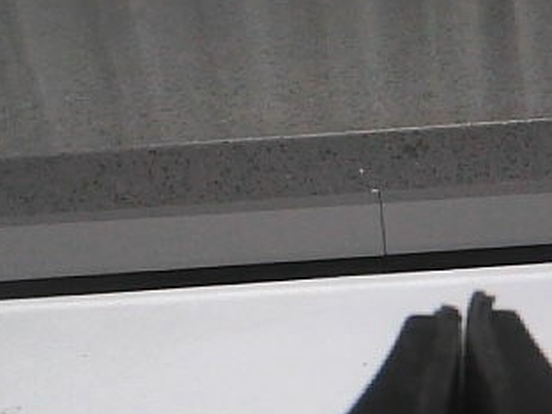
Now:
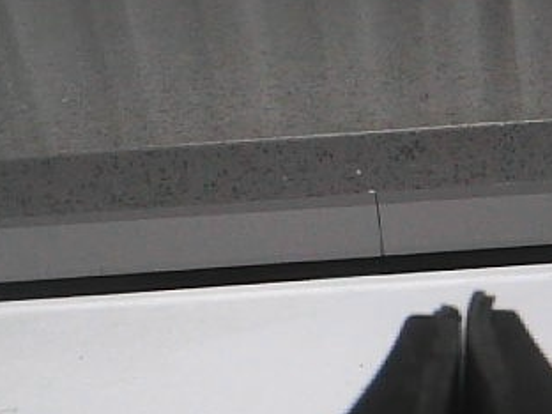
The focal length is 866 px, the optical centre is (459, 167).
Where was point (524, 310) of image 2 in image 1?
[525, 310]
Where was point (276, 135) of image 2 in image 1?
[279, 133]
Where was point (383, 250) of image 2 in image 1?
[385, 249]
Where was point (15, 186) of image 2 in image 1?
[17, 184]
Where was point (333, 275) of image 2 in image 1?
[336, 274]
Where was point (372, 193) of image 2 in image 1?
[375, 192]
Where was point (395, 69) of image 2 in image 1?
[398, 68]
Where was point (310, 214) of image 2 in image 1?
[313, 213]
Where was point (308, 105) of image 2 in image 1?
[311, 104]
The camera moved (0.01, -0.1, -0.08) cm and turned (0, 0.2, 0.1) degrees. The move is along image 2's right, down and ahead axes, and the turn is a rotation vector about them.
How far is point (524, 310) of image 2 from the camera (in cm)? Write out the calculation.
Match in image 1: (525, 310)
Lens distortion: small
Corrected for the turn = (525, 310) rotated by (0, -0.2, -0.1) degrees = (522, 310)
Parallax in x = 522 - 524 = -2 px, too small to triangulate
Estimated depth ≈ 49.5 cm
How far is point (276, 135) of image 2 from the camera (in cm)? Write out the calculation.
Match in image 1: (279, 133)
Lens distortion: small
Corrected for the turn = (279, 133) rotated by (0, -0.2, -0.1) degrees = (276, 133)
Parallax in y = 133 - 135 = -2 px, too small to triangulate
Estimated depth ≈ 51.5 cm
